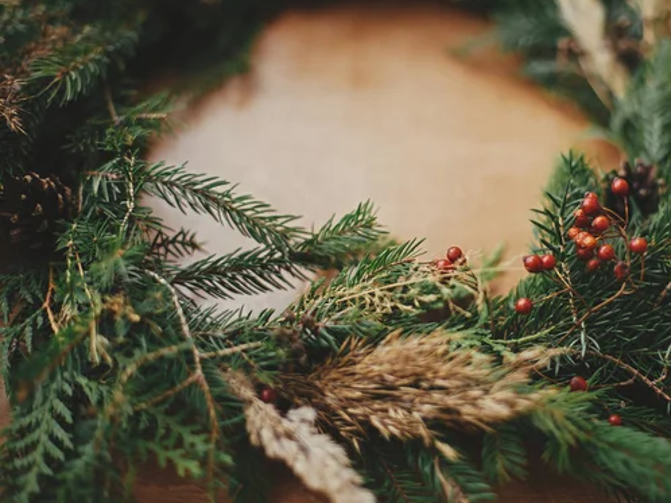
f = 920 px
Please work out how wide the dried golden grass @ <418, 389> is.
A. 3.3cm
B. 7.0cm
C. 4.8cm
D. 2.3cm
C

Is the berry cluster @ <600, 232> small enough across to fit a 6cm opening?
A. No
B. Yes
B

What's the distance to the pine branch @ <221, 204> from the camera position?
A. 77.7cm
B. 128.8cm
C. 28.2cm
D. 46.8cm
D

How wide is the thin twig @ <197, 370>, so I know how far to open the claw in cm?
0.3cm

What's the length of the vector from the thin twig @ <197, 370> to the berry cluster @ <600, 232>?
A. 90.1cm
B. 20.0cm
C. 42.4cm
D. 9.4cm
B

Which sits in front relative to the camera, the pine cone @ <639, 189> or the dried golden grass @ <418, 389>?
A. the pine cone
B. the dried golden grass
B

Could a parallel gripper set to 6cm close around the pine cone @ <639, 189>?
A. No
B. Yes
B

